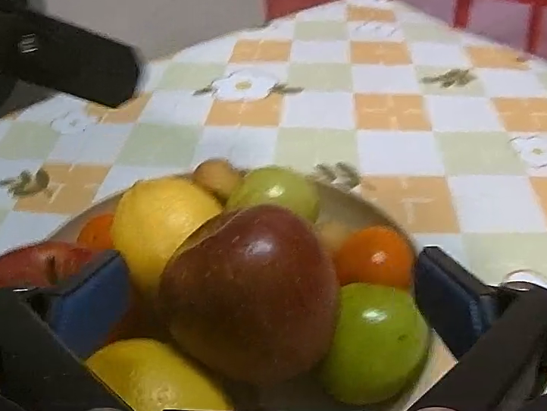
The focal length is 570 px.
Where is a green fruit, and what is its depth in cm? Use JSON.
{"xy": [274, 183], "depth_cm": 27.4}
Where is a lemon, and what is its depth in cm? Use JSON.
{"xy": [152, 378], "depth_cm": 16.5}
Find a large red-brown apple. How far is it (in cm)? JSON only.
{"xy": [249, 293], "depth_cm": 15.8}
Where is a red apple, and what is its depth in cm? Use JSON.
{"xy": [47, 262], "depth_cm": 21.1}
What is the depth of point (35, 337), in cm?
7.4
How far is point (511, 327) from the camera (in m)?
0.08
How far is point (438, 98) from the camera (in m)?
0.43
